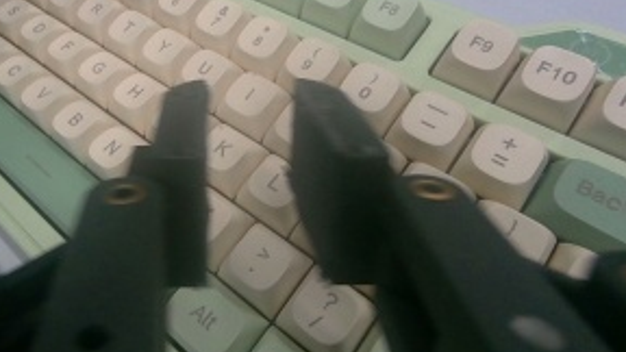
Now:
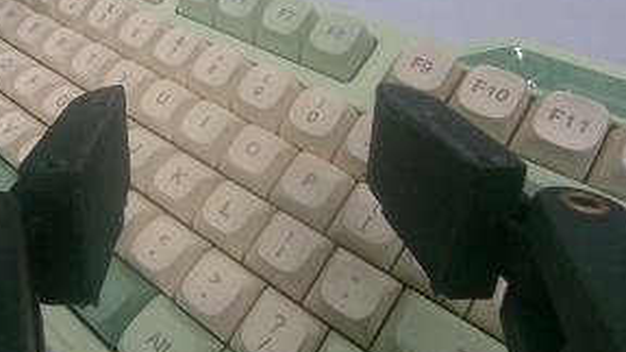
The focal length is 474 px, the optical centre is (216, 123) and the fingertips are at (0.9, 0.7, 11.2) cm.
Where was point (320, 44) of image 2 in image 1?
[373, 20]
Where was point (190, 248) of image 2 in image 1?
[234, 222]
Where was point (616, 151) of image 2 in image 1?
out of view
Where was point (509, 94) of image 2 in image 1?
[577, 77]
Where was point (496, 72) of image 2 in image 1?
[564, 55]
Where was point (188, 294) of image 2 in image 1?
[234, 268]
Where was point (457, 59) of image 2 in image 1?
[519, 40]
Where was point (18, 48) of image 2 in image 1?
[50, 14]
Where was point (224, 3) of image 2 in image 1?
out of view
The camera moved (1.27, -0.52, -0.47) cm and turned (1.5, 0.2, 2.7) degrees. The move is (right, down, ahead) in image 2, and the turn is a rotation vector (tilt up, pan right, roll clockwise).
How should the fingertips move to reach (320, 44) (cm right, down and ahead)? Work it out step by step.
In image 1: (373, 20)
Lens distortion: small
With the camera's turn undone = (373, 20) rotated by (-1.5, -0.2, -2.7) degrees = (366, 26)
Disparity in x = 366 - 320 = 46 px
Pixels from centre = 366 - 216 = 150 px
Depth = (focal length * move right - pixels from centre * move ahead) / disparity = (474 * 1.27 - 150 * (-0.47)) / 46 = (601.98 - (-70.5)) / 46 = 672.48 / 46 = 14.6 cm
Right of the camera = (x - centre x) * depth / focal length = (320 - 216) * 14.6 / 474 = 3.2 cm
Down from the camera = (y - centre y) * depth / focal length = (44 - 123) * 14.6 / 474 = -2.4 cm
Offset = (right, down, depth) - fingertips = (3.2, -2.4, 14.6) - (0.9, 0.7, 11.2) = (2.3, -3.1, 3.4) cm
Between the fingers? no
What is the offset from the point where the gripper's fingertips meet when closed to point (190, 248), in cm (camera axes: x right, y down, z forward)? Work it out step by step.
In image 1: (234, 222)
Lens distortion: small
With the camera's turn undone = (234, 222) rotated by (-1.5, -0.2, -2.7) degrees = (237, 234)
Disparity in x = 237 - 190 = 47 px
Pixels from centre = 237 - 216 = 21 px
Depth = (focal length * move right - pixels from centre * move ahead) / disparity = (474 * 1.27 - 21 * (-0.47)) / 47 = (601.98 - (-9.87)) / 47 = 611.85 / 47 = 13.0 cm
Right of the camera = (x - centre x) * depth / focal length = (190 - 216) * 13.0 / 474 = -0.7 cm
Down from the camera = (y - centre y) * depth / focal length = (248 - 123) * 13.0 / 474 = 3.4 cm
Offset = (right, down, depth) - fingertips = (-0.7, 3.4, 13.0) - (0.9, 0.7, 11.2) = (-1.6, 2.7, 1.8) cm
Between the fingers? no
